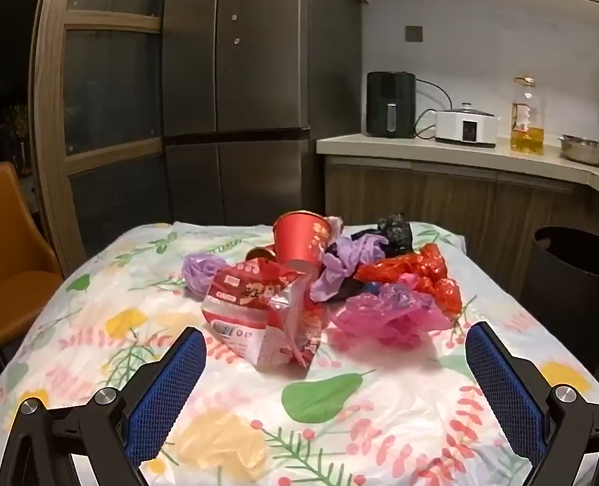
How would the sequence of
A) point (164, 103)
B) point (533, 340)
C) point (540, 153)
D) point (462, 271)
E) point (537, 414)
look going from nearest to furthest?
point (537, 414) → point (533, 340) → point (462, 271) → point (540, 153) → point (164, 103)

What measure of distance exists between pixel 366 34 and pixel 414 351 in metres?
1.59

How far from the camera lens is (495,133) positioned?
1.06 metres

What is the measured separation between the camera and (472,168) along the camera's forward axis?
904mm

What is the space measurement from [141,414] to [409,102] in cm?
142.8

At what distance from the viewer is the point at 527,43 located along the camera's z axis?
3.284 feet

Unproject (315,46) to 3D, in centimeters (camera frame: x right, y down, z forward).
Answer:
(3.9, -68.6, 96.2)

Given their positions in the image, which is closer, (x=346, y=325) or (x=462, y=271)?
(x=346, y=325)

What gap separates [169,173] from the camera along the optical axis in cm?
134.9

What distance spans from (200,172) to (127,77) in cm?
58.6

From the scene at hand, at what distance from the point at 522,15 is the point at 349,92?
99.7 cm

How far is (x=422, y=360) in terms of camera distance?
307mm

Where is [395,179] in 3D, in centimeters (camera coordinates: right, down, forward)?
(32.5, -21.8, 104.0)

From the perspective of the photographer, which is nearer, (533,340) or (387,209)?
(533,340)

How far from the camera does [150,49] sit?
1.18 meters

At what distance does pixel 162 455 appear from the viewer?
0.671ft

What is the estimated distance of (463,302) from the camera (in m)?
0.40

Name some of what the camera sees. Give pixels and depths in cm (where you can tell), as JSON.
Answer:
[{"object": "red paper cup", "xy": [299, 239], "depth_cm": 39.6}, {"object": "torn red-and-clear snack wrapper", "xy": [267, 316]}]
